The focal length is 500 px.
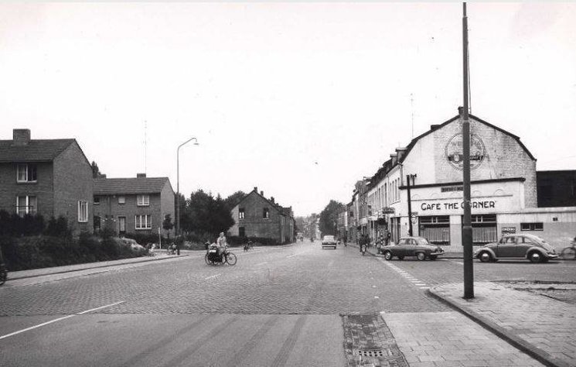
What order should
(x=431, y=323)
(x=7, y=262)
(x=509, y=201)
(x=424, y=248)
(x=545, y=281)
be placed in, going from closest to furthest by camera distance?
(x=431, y=323), (x=545, y=281), (x=7, y=262), (x=424, y=248), (x=509, y=201)

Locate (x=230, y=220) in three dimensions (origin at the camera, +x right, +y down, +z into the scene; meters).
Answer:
(-7.92, 5.09, 69.69)

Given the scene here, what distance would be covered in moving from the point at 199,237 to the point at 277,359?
58.5 m

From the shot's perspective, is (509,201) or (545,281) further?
(509,201)

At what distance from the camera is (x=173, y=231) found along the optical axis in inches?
2657

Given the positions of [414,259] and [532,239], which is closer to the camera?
[532,239]

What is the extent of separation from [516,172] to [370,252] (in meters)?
13.9

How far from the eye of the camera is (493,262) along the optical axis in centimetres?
2723

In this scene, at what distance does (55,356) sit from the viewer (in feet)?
22.3

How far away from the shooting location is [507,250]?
89.1 ft

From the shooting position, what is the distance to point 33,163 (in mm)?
39250

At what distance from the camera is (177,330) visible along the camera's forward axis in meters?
8.55

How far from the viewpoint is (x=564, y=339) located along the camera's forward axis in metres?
7.12

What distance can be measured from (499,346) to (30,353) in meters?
6.58

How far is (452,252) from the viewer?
3847 centimetres

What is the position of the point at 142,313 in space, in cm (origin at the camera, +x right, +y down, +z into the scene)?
(-300, 269, 1039)

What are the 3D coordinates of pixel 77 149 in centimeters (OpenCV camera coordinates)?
(-1792, -293, 4288)

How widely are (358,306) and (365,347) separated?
392 centimetres

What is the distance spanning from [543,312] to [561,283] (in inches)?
273

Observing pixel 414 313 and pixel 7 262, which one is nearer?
pixel 414 313

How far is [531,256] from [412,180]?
1712cm

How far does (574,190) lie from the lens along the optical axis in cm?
4875

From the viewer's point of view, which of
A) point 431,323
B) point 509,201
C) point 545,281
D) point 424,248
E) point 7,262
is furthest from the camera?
point 509,201
